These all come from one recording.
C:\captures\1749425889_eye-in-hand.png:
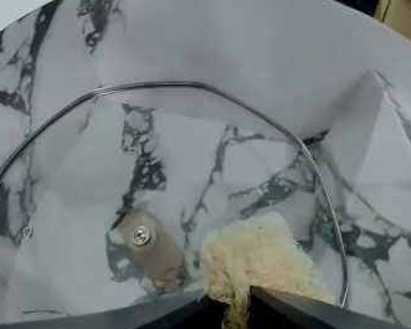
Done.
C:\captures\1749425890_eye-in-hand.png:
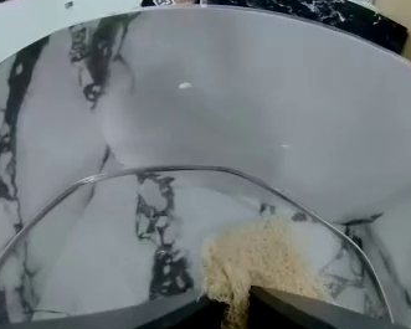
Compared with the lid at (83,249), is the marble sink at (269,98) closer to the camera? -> Yes
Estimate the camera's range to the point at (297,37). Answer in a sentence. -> The z-distance from the camera to the point at (297,37) is 0.082 m.
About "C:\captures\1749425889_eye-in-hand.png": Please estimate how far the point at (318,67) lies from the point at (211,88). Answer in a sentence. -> Taking depth into account, the point at (318,67) and the point at (211,88) are 0.118 m apart.
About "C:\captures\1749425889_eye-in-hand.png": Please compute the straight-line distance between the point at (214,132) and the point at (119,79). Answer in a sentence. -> From the point at (214,132) to the point at (119,79) it is 0.146 m.
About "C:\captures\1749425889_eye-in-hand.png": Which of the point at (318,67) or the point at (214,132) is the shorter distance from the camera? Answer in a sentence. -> Of the point at (318,67) and the point at (214,132), the lower depth value goes to the point at (318,67).
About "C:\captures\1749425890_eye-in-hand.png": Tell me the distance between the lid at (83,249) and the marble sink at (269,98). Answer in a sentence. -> The distance of the lid at (83,249) from the marble sink at (269,98) is about 0.213 m.
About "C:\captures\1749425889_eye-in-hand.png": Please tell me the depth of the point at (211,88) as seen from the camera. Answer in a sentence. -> The image puts the point at (211,88) at a depth of 0.220 m.
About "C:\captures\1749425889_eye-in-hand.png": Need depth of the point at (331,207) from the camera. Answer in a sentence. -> The image puts the point at (331,207) at a depth of 0.151 m.
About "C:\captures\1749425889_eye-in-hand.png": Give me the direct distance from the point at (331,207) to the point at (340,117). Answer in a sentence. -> The direct distance between the point at (331,207) and the point at (340,117) works out to 0.104 m.
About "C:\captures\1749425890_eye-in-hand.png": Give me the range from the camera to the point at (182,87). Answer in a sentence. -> In camera coordinates, the point at (182,87) has a depth of 0.133 m.
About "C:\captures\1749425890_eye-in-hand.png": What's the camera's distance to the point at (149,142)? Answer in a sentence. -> The range from the camera to the point at (149,142) is 0.191 m.
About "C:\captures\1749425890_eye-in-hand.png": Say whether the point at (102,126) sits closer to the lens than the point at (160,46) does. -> No
